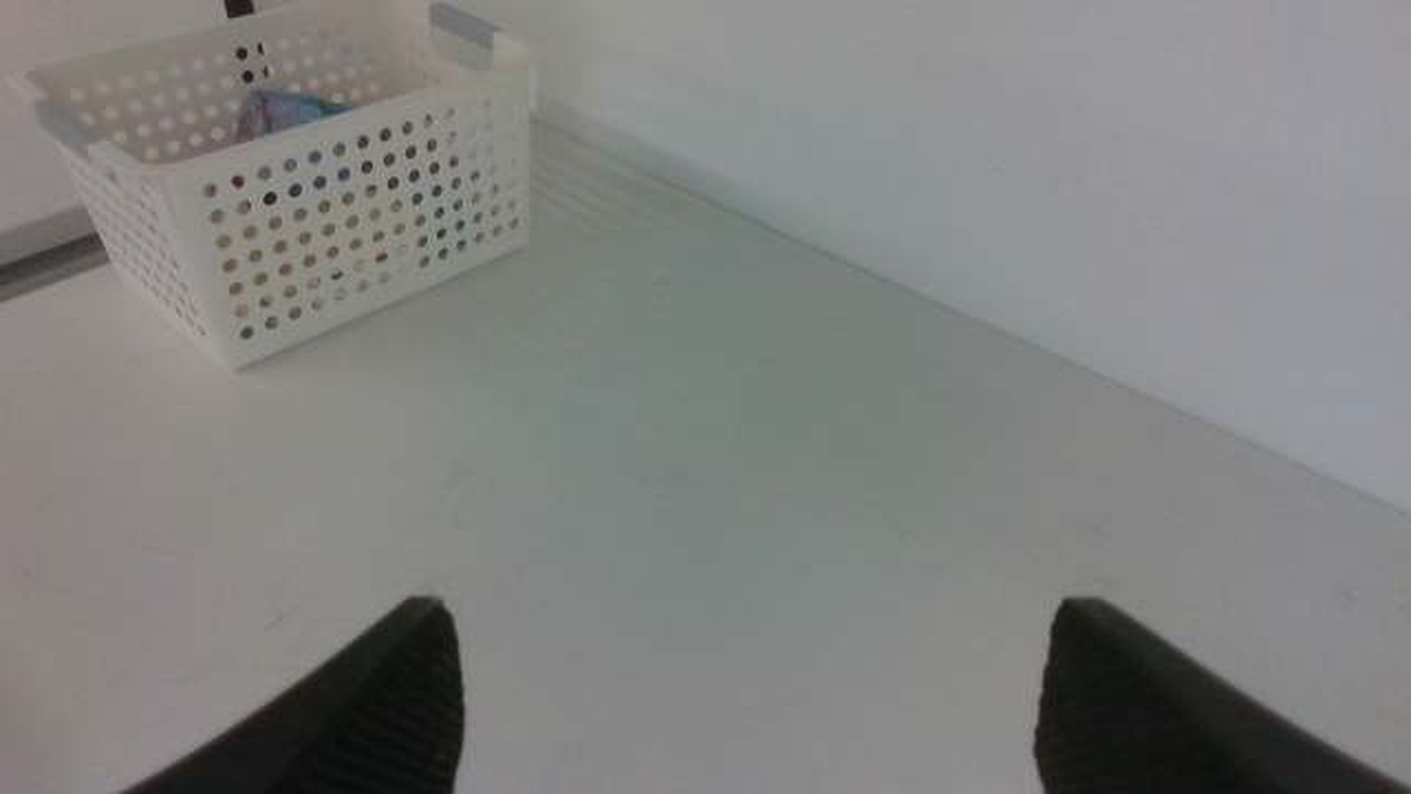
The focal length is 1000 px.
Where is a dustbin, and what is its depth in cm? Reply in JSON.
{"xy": [309, 199], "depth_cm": 57.3}
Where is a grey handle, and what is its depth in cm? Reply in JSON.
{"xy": [477, 34], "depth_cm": 69.2}
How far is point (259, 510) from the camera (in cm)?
53.5
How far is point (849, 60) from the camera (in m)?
0.671
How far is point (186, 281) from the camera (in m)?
0.560
